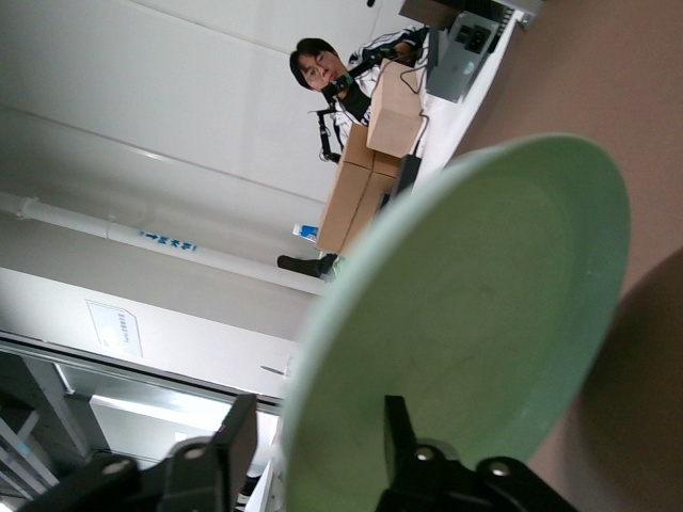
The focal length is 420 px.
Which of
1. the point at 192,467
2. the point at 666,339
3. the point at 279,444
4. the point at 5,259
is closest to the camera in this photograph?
the point at 192,467

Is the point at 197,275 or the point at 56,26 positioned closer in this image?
the point at 56,26

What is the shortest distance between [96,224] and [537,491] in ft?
11.648

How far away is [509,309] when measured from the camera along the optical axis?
18.5cm

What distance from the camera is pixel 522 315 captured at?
18.9 centimetres

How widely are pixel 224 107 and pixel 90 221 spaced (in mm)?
1427

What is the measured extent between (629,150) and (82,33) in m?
3.029

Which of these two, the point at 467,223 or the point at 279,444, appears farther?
the point at 467,223

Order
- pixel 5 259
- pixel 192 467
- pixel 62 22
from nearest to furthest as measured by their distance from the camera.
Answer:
pixel 192 467 → pixel 62 22 → pixel 5 259

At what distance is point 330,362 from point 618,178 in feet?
0.428

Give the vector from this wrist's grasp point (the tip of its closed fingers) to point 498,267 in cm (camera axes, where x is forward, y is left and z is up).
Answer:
(0.7, -7.4, 6.0)

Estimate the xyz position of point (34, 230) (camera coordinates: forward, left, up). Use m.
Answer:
(3.056, 2.314, 0.222)

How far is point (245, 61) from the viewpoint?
2.378 m

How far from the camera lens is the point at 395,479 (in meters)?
0.102

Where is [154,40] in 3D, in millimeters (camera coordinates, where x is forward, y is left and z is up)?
(2368, 1101, 1275)

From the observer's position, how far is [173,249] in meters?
3.116

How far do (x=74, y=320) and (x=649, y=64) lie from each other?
3.684 metres

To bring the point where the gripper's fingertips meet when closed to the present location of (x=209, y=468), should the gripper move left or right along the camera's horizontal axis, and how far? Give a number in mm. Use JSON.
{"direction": "left", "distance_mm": 25}

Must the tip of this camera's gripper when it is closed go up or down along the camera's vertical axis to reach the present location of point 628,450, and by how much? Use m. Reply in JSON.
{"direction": "down", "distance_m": 0.022}

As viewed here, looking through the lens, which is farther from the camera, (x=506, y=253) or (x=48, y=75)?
(x=48, y=75)

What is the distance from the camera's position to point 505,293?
0.179m

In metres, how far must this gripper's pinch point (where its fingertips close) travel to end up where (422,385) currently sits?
0.045

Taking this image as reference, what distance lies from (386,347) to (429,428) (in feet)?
0.203

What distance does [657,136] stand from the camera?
21.6 cm

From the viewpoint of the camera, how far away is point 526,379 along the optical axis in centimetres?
20.8

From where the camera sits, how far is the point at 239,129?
2.644 meters

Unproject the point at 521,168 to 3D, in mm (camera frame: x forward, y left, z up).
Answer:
(148, -63, 33)
